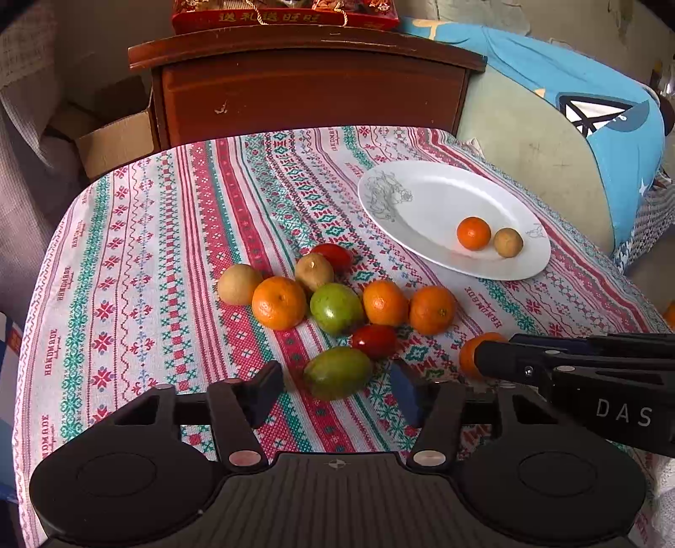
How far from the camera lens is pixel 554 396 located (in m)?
0.087

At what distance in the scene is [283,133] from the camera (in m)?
0.339

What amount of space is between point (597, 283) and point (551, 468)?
12.00 inches

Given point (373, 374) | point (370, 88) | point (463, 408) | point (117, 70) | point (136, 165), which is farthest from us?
point (117, 70)

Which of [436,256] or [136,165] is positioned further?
[136,165]

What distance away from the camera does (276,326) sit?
7.21 inches

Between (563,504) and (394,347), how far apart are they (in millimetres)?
143

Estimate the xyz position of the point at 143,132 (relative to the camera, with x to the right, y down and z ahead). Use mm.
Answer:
(-288, -232, 352)

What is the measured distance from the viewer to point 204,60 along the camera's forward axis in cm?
24.0

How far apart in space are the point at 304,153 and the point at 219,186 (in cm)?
11.7

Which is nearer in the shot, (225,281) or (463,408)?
(463,408)

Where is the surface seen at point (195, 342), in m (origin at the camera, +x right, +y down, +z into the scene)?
(-0.089, 0.033, 0.177)

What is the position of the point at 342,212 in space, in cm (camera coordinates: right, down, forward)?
(0.3, -7.0, 27.7)

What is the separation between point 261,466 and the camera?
5.8 centimetres

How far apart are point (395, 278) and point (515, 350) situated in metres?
0.113

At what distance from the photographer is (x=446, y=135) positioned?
441 mm

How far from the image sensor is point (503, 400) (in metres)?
0.081

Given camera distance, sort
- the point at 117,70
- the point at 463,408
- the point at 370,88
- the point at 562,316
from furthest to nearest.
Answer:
1. the point at 117,70
2. the point at 370,88
3. the point at 562,316
4. the point at 463,408

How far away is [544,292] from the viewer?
23.6cm

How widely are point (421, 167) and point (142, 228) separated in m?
0.312

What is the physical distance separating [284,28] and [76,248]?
306 mm

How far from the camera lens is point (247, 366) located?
0.171 metres
